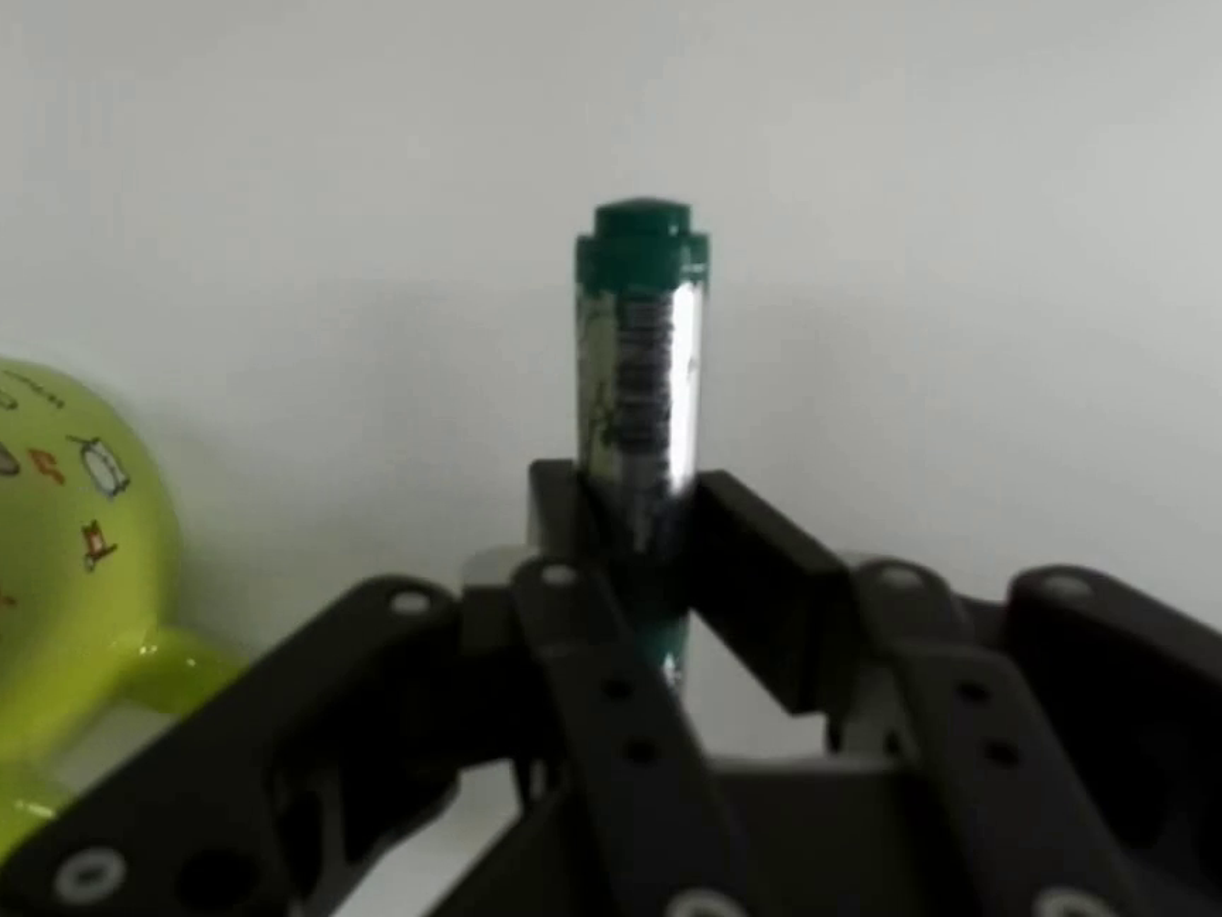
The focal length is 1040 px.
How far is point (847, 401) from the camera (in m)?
0.202
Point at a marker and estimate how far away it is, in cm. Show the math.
Position in the image: (644, 256)
Endpoints: (580, 444), (696, 444)
Size in pixels = 696 - 580 = 116 px
Physical size ~ 1.7 cm
Distance from the camera = focal length * physical size / size in pixels = 1040 * 1.7 / 116 = 15.2 cm
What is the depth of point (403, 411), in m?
0.207
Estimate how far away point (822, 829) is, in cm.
8.9
